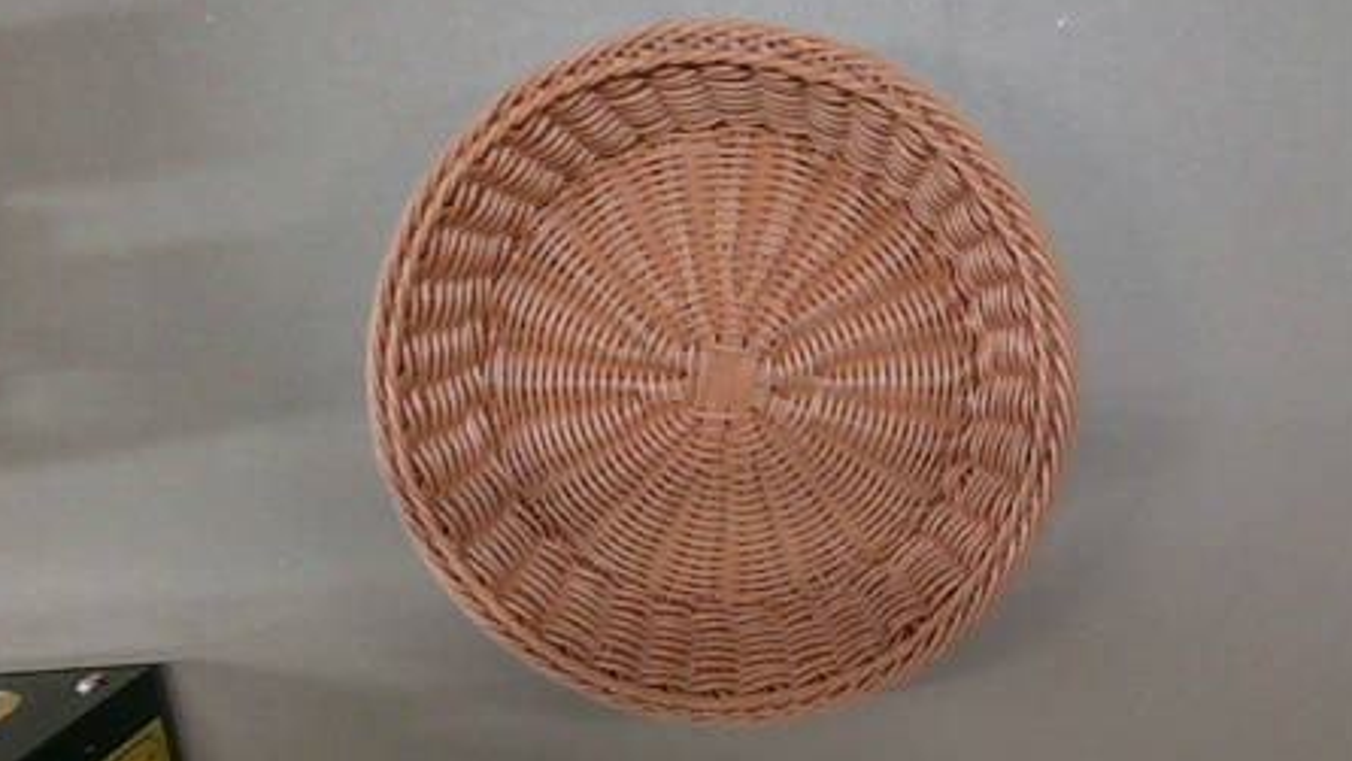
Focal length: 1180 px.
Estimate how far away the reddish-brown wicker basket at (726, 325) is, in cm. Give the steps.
Real size ≈ 28.8 cm
Edges: (371, 371), (1071, 371)
Size in the image = 1071 - 371 = 700 px
Distance = focal length · real size / size in the image = 1180 · 28.8 / 700 = 48.5 cm
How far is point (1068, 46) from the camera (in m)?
0.513
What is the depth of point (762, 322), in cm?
52.6
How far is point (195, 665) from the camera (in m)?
0.560
